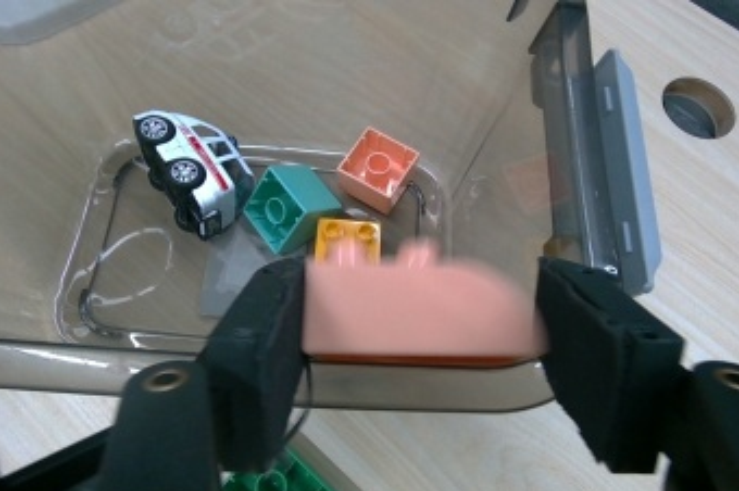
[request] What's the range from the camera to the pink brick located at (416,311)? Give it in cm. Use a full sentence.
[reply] From where the picture was taken, the pink brick located at (416,311) is about 9.0 centimetres away.
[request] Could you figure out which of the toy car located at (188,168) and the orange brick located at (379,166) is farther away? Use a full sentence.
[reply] Of the two, the toy car located at (188,168) and the orange brick located at (379,166), the farther is the orange brick.
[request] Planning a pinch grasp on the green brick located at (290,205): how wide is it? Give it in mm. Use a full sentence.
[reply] Width-wise, the green brick located at (290,205) comes in at 42 millimetres.
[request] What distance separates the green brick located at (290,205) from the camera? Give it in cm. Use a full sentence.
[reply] Looking through the camera, the green brick located at (290,205) is about 23.3 centimetres away.
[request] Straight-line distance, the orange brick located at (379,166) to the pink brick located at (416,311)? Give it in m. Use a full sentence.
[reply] Measured in 3D, the distance from the orange brick located at (379,166) to the pink brick located at (416,311) is 0.168 metres.
